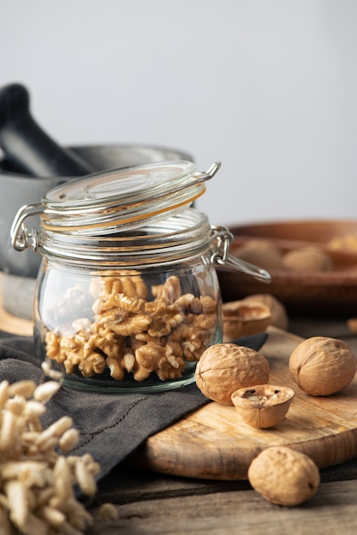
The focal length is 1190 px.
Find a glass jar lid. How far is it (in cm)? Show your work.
Location: (123, 196)
Endpoints: (41, 215), (217, 169)
Size in the image = √((217 − 41)² + (215 − 169)²) = 182 px
Real size ≈ 9.6 cm
Depth = focal length × real size / size in the image = 1190 × 9.6 / 182 = 62.8 cm
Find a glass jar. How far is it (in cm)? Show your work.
Location: (127, 277)
Endpoints: (116, 390), (137, 167)
Size in the image = √((137 − 116)² + (390 − 167)²) = 224 px
Real size ≈ 11.9 cm
Depth = focal length × real size / size in the image = 1190 × 11.9 / 224 = 63.2 cm
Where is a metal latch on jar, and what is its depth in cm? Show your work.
Location: (231, 260)
Endpoints: (211, 227), (269, 282)
Size in the image = √((269 − 211)² + (282 − 227)²) = 80 px
Real size ≈ 4.6 cm
Depth = focal length × real size / size in the image = 1190 × 4.6 / 80 = 68.4 cm
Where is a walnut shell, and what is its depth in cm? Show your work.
Location: (229, 371)
Endpoints: (196, 379), (267, 361)
Size in the image = √((267 − 196)² + (379 − 361)²) = 73 px
Real size ≈ 3.7 cm
Depth = focal length × real size / size in the image = 1190 × 3.7 / 73 = 60.3 cm
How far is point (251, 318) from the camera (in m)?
0.73
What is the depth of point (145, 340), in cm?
61.6
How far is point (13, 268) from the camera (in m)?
0.76
